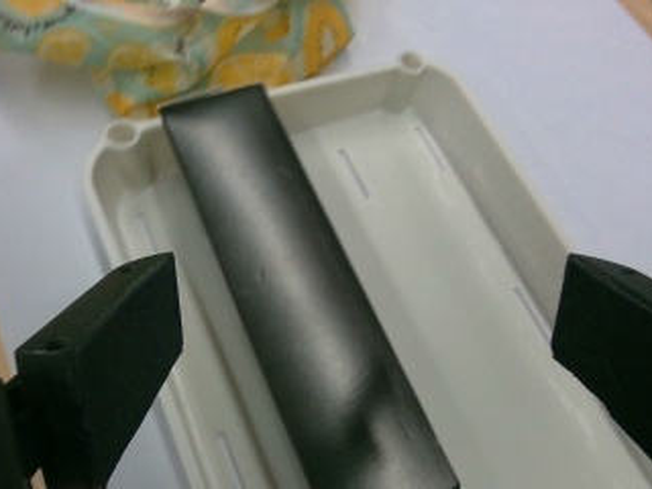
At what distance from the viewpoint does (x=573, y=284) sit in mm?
90

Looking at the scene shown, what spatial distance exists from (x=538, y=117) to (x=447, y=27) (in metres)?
0.09

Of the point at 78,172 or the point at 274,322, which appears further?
the point at 78,172

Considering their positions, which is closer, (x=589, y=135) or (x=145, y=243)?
(x=145, y=243)

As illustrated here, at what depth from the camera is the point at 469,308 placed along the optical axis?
0.782 feet

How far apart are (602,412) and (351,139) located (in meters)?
0.20

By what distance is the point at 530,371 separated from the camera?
0.23 metres

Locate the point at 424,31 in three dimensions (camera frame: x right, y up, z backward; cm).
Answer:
(7.1, 15.3, -31.7)

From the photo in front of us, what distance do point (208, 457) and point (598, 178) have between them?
0.29 metres

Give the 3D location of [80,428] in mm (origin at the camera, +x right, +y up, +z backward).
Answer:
(-35, -27, -63)

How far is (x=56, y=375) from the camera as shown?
0.06 m

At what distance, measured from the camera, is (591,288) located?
0.09 metres

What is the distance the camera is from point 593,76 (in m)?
0.33

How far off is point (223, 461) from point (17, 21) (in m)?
0.22

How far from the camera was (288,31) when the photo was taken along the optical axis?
0.24 meters

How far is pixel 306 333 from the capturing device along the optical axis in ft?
0.53
